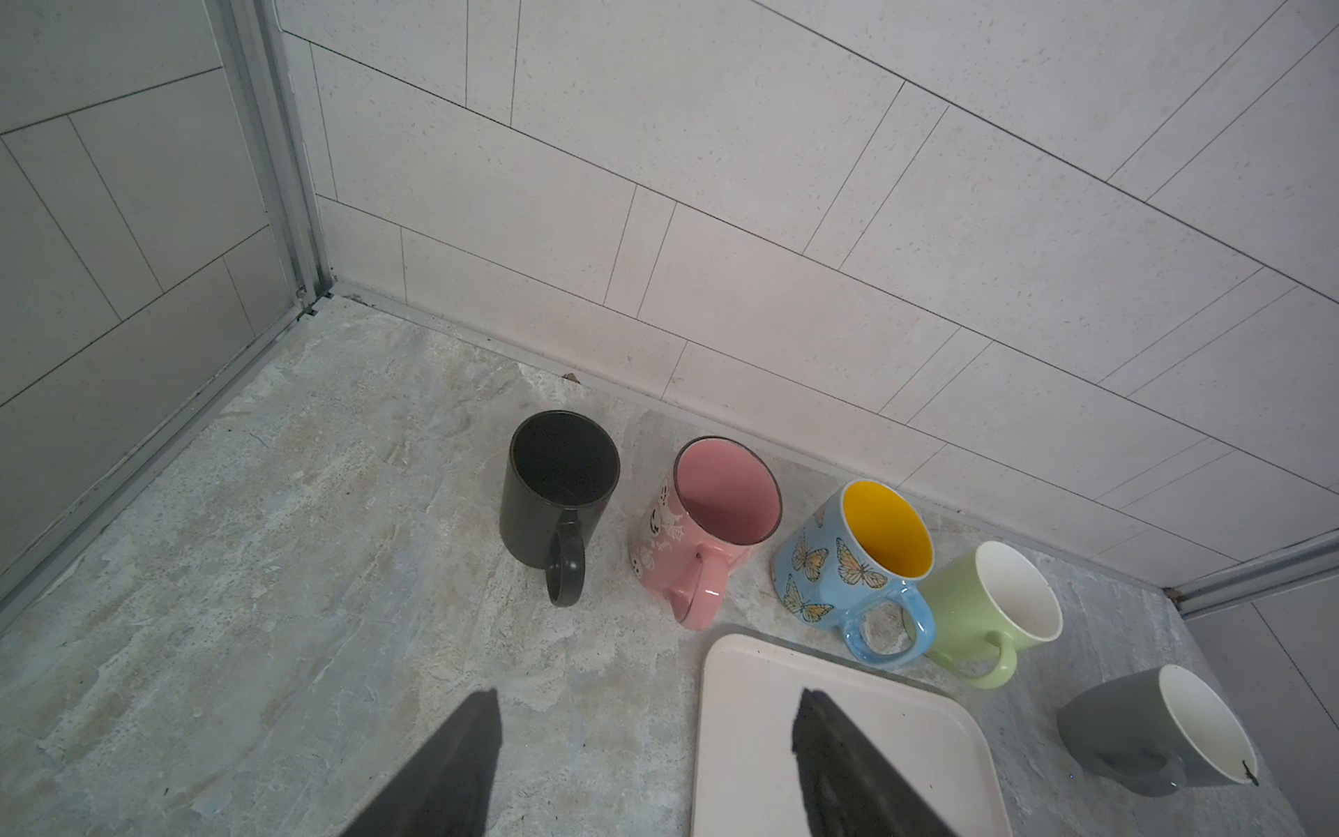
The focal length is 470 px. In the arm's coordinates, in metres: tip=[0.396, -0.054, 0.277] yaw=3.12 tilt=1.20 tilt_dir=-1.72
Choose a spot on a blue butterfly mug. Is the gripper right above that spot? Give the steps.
Blue butterfly mug: pixel (853, 562)
Spot straight below the gripper: (504, 826)
Offset right in the image ≈ 0.225 m
Offset up in the image ≈ 0.148 m
Image right, in the arm's axes = (cos(yaw), sin(yaw)) = (cos(3.12), sin(3.12)) = (-1.000, 0.022)
Image up, in the arm's axes = (-sin(yaw), cos(yaw)) = (-0.022, -1.000)
Move = offset right × image right + offset up × image up = 0.225 × (-1.000, 0.022) + 0.148 × (-0.022, -1.000) = (-0.228, -0.143) m
Target = tip + move = (0.396, -0.054) + (-0.228, -0.143) = (0.168, -0.197) m
Distance to move = √((-0.228)² + (-0.143)²) = 0.269 m
Lined up (within 0.02 m)? 0.269 ≥ 0.02, so no
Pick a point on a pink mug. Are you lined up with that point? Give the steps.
Pink mug: pixel (690, 521)
Spot straight below the gripper: (504, 826)
Offset right in the image ≈ 0.083 m
Offset up in the image ≈ 0.147 m
Image right, in the arm's axes = (cos(yaw), sin(yaw)) = (cos(3.12), sin(3.12)) = (-1.000, 0.022)
Image up, in the arm's axes = (-sin(yaw), cos(yaw)) = (-0.022, -1.000)
Move = offset right × image right + offset up × image up = 0.083 × (-1.000, 0.022) + 0.147 × (-0.022, -1.000) = (-0.086, -0.145) m
Target = tip + move = (0.396, -0.054) + (-0.086, -0.145) = (0.310, -0.199) m
Distance to move = √((-0.086)² + (-0.145)²) = 0.169 m
Lined up (within 0.02 m)? 0.169 ≥ 0.02, so no
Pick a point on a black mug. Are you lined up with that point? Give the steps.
Black mug: pixel (541, 533)
Spot straight below the gripper: (504, 826)
Offset right in the image ≈ -0.009 m (measured in the arm's xy plane; from this camera angle, the point appears right of the landing spot)
Offset up in the image ≈ 0.154 m
Image right, in the arm's axes = (cos(yaw), sin(yaw)) = (cos(3.12), sin(3.12)) = (-1.000, 0.022)
Image up, in the arm's axes = (-sin(yaw), cos(yaw)) = (-0.022, -1.000)
Move = offset right × image right + offset up × image up = -0.009 × (-1.000, 0.022) + 0.154 × (-0.022, -1.000) = (0.006, -0.154) m
Target = tip + move = (0.396, -0.054) + (0.006, -0.154) = (0.402, -0.208) m
Distance to move = √(0.006² + (-0.154)²) = 0.154 m
Lined up (within 0.02 m)? 0.154 ≥ 0.02, so no
